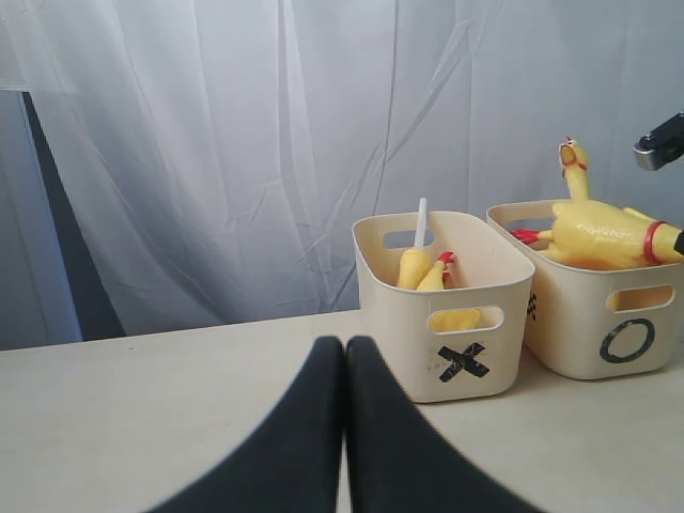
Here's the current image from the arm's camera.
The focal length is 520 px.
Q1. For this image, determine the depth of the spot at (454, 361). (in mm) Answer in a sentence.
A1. The camera is separated from the spot at (454, 361) by 554 millimeters.

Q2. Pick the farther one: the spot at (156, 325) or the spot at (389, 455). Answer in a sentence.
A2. Of the spot at (156, 325) and the spot at (389, 455), the more distant from the viewpoint is the spot at (156, 325).

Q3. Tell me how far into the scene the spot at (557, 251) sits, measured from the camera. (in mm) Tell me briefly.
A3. The depth at the spot at (557, 251) is 663 millimeters.

